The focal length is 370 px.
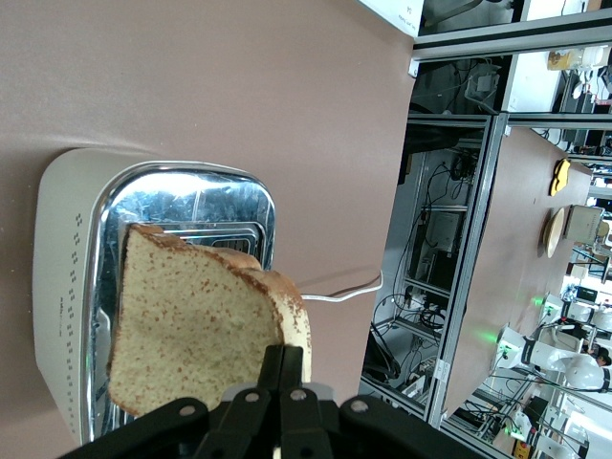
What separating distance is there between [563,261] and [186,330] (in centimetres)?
317.9

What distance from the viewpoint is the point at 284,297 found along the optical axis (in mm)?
162

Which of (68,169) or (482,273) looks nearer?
(68,169)

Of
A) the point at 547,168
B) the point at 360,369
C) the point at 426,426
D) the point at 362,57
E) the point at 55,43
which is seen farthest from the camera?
the point at 547,168

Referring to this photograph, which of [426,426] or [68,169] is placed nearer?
[426,426]

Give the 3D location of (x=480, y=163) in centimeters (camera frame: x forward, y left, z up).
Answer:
(125.1, -58.5, 23.1)

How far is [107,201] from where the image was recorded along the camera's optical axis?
8.91 inches

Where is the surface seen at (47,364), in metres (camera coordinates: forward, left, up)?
(0.320, 0.228, -0.117)

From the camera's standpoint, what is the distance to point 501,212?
1370 mm

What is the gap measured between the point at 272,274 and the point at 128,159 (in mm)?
153

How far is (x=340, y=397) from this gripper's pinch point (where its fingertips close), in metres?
0.742

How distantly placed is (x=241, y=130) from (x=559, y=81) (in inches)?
65.50

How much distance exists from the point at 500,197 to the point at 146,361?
4.554 ft

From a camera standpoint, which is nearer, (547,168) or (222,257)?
(222,257)

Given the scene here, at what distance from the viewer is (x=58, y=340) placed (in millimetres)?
282

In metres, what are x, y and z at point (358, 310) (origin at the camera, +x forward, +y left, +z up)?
(0.801, -0.107, -0.171)

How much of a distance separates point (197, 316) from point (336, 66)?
522 millimetres

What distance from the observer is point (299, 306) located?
0.165 meters

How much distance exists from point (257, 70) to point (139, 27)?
6.13 inches

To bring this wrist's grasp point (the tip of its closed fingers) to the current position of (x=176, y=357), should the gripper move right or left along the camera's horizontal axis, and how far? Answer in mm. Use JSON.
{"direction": "left", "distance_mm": 57}

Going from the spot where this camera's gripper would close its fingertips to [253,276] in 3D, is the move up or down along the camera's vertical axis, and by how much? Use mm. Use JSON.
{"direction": "up", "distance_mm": 39}

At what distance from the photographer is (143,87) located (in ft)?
1.283

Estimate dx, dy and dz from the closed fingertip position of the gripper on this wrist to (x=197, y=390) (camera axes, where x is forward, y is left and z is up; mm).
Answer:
(15, 43, -18)

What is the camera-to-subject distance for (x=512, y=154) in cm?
131.5

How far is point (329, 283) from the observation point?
2.319ft

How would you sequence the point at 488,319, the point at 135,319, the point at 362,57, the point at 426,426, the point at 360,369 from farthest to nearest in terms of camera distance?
the point at 488,319 > the point at 360,369 > the point at 362,57 > the point at 135,319 > the point at 426,426

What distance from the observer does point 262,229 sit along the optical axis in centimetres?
31.8
